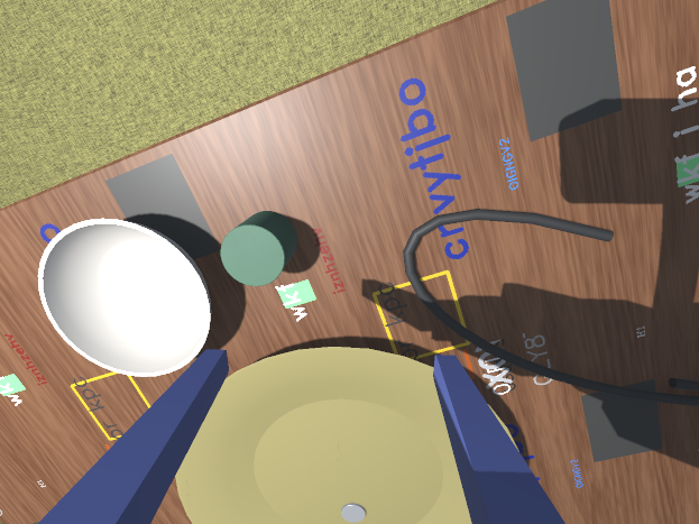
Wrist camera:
Distance of the spot at (89, 153) from the lens?
[a] 0.57 m
[b] 0.89 m
b
So how far away from us is the coin at (352, 512) in this picture?
[a] 0.22 m
[b] 0.31 m
b
Checking: how far is the plate at (325, 449) from my camera right now?
[a] 0.15 m
[b] 0.29 m
b
The bowl at (125, 296) or the cylinder at (259, 248): which one is nearer the camera?
[a] the cylinder
[b] the bowl
a
what's the real distance the bowl at (125, 296) to the coin at (352, 512)
[a] 0.15 m
[b] 0.25 m
b
